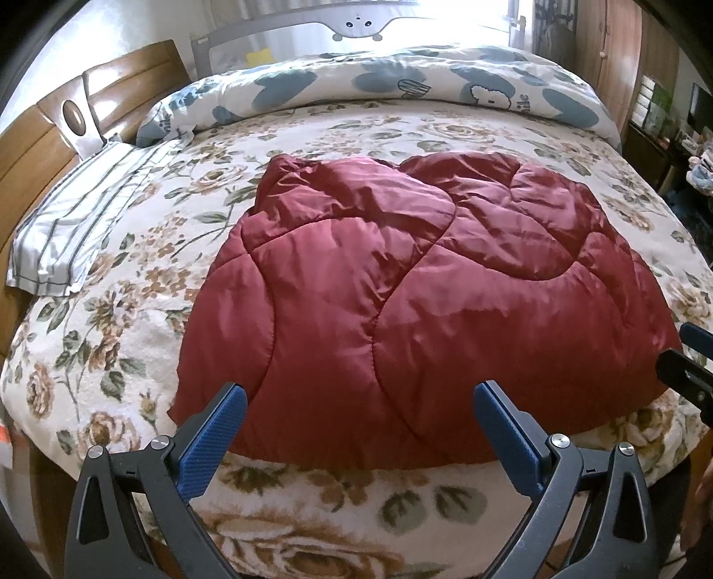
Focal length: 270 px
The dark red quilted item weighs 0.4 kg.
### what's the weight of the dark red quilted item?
0.4 kg

### Camera-to-rolled blue-and-white duvet at (401, 89) range? Roughly is fine. Reply in plain English.
Around 0.65 m.

### Could you estimate how far the dark red quilted padded garment at (401, 303) is from the camera? Roughly is fine. Reply in plain English.
Somewhere near 0.16 m.

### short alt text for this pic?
Gripper view of red quilted item on bed

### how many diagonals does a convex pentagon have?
A convex pentagon has five diagonals.

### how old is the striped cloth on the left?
can't tell from the photo

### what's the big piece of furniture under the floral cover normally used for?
sleeping or resting

